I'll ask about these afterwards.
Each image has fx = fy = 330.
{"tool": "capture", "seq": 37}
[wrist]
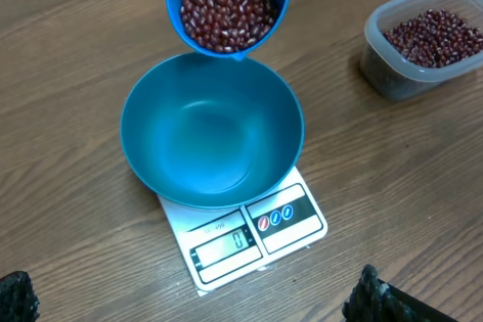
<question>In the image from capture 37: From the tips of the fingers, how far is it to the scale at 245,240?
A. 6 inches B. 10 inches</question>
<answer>B</answer>
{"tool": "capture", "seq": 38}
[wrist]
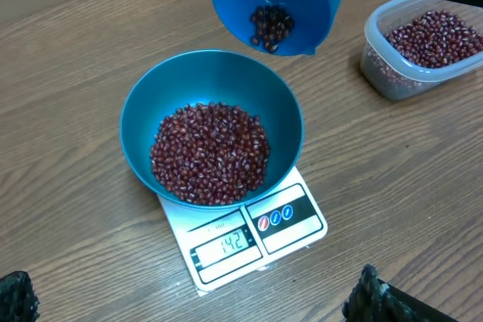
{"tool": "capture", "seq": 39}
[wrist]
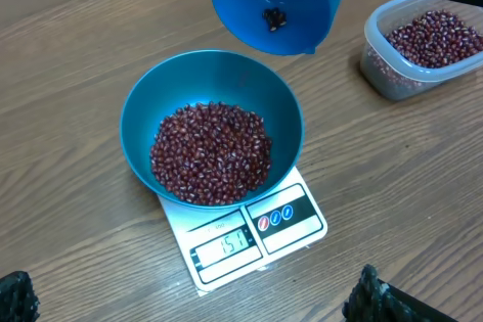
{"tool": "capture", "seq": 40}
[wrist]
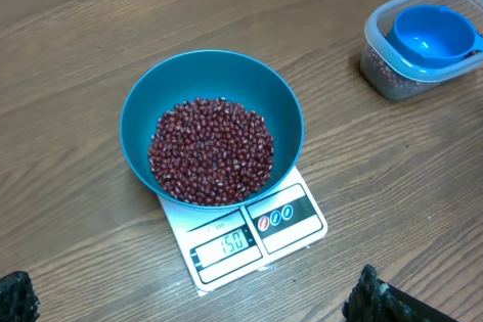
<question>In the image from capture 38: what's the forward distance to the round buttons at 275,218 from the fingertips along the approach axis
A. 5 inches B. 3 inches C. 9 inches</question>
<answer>C</answer>
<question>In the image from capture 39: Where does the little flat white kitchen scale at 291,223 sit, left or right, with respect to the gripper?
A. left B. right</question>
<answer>B</answer>
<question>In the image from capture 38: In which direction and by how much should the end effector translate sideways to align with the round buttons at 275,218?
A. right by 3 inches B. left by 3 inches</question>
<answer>A</answer>
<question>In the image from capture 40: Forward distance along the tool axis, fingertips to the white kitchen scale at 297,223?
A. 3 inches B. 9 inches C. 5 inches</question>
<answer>B</answer>
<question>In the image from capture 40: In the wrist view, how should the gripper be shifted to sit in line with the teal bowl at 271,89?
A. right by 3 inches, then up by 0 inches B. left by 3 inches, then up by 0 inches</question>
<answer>A</answer>
